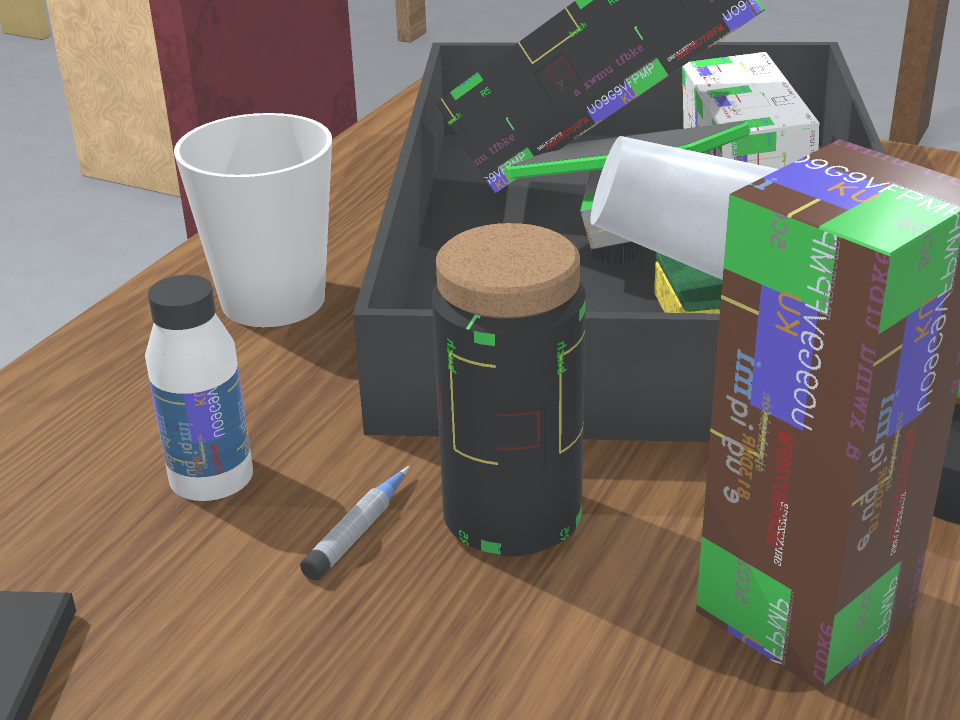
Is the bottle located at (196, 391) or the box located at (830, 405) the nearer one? The box
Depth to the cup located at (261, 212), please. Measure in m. 0.770 metres
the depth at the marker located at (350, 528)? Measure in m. 0.644 metres
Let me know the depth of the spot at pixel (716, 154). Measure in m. 0.883 metres
